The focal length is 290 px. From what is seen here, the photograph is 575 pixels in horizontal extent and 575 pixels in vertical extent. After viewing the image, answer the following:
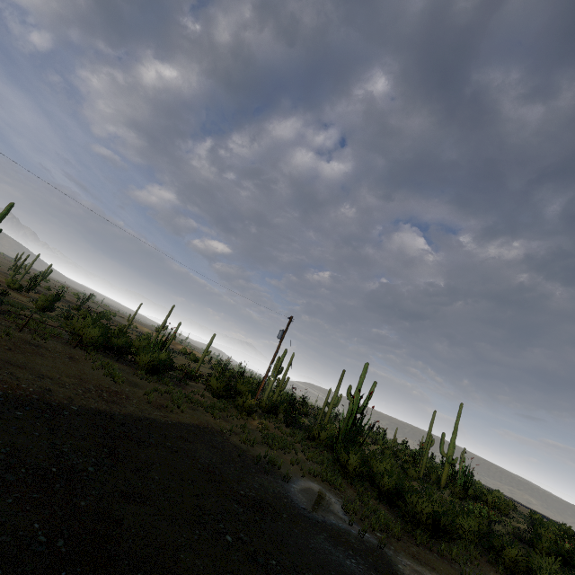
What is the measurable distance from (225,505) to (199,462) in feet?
6.79

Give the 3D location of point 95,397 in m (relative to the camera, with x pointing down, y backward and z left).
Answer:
(3.90, -10.18, 6.79)

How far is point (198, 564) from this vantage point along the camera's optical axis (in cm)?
456

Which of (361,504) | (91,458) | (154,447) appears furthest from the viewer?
(361,504)

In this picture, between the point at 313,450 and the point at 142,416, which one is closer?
the point at 142,416

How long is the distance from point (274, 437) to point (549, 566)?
1410 cm

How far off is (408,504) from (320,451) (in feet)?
31.6

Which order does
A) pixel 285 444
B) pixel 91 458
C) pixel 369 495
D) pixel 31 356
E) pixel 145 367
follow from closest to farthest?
pixel 91 458, pixel 31 356, pixel 369 495, pixel 285 444, pixel 145 367

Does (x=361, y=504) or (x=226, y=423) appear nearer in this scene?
(x=361, y=504)

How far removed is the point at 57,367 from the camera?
11.4 meters

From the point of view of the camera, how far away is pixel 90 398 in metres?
9.81

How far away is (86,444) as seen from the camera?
654 cm

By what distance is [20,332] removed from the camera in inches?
542

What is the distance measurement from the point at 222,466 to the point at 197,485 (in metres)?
2.25

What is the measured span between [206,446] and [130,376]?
24.7 ft

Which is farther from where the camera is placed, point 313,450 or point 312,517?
point 313,450

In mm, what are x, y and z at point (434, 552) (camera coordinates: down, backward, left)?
(10253, -11141, -5692)

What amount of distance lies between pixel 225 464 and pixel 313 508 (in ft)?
10.7

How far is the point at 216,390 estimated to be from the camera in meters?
20.8

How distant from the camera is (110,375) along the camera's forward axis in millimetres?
13812

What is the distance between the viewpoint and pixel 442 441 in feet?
110

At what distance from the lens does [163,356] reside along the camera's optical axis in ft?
72.7

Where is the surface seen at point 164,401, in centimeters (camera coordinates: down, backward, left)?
(569, -1439, 614)
